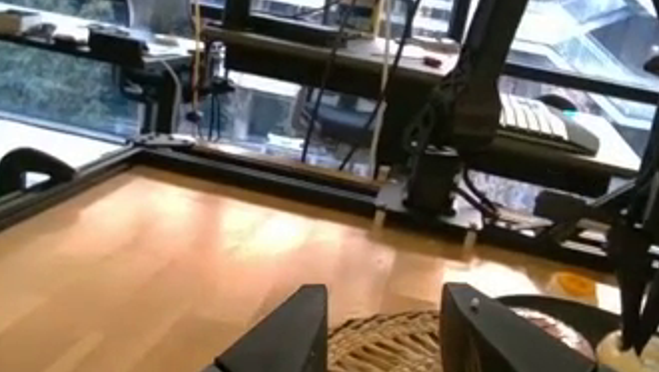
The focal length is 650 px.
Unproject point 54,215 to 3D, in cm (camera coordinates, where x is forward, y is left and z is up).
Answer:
(62.0, 26.4, -2.8)

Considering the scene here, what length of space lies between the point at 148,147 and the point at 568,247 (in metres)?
0.53

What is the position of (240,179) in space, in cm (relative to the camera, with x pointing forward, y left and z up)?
(80.3, 11.0, 0.8)

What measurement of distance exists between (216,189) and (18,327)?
36.5cm

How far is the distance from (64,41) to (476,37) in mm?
1634

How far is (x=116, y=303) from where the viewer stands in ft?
1.59

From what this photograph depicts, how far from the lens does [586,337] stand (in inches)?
20.74

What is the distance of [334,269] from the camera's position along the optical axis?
2.023 ft

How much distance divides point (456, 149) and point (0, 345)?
507 millimetres

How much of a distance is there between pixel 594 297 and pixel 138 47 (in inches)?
70.06

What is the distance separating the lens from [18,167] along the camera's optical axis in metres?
0.67

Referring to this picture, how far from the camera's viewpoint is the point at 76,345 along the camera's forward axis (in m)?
0.42

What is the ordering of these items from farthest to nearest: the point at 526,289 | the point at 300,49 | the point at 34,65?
the point at 34,65 > the point at 300,49 > the point at 526,289

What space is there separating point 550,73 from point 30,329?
292.4cm

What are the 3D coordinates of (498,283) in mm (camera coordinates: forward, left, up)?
(654, -171, -99)

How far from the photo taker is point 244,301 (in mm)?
523

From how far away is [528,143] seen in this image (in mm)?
1024

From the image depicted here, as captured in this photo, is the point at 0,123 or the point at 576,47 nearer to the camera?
the point at 576,47

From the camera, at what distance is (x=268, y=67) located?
3.907 feet

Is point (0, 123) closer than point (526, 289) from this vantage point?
No

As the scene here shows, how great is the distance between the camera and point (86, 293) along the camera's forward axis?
492 millimetres

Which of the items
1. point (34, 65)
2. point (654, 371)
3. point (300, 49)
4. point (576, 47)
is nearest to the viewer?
point (654, 371)
